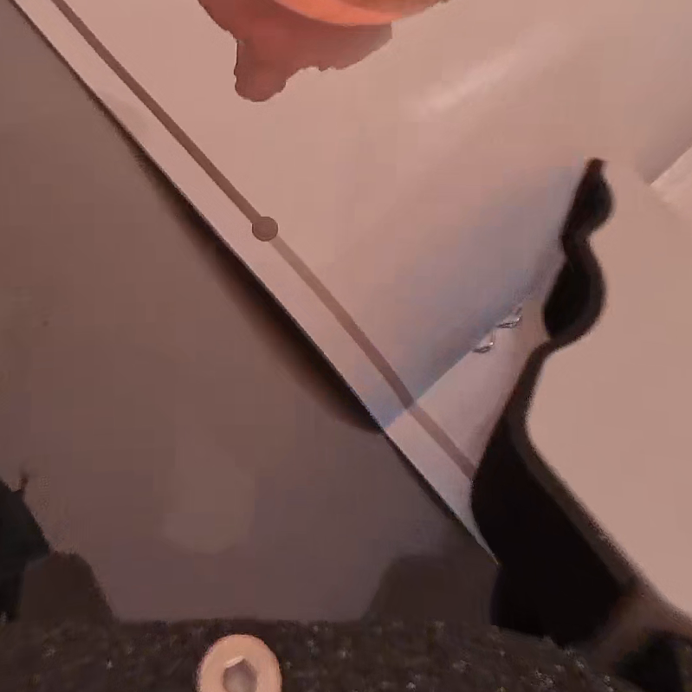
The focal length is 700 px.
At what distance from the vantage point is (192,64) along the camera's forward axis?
0.14m

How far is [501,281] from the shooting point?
0.475ft

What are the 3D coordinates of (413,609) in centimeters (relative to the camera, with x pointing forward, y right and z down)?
(6.4, 0.5, 2.0)

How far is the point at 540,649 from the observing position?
5.9cm

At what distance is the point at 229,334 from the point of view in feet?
0.46

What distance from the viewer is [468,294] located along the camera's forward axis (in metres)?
0.14

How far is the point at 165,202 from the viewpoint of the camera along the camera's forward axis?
0.14m

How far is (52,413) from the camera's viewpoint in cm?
13.4

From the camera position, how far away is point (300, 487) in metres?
0.14

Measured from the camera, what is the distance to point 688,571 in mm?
71

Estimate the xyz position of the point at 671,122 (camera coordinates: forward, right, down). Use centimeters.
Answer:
(15.1, 6.7, -4.9)
